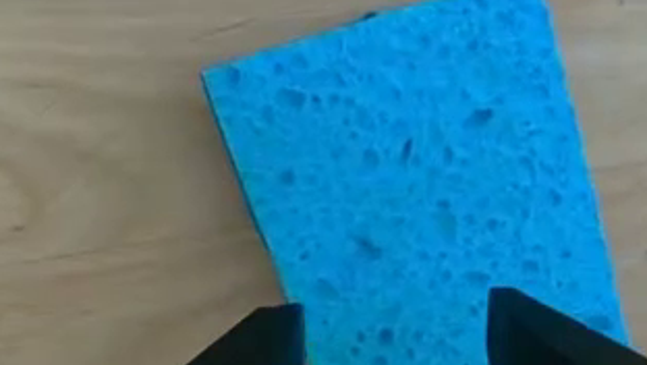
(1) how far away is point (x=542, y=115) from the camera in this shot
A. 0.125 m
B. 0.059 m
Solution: A. 0.125 m
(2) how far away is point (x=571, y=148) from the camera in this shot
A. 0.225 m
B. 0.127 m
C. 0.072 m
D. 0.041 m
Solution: B. 0.127 m
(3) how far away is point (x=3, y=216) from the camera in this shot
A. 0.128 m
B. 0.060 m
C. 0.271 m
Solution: A. 0.128 m
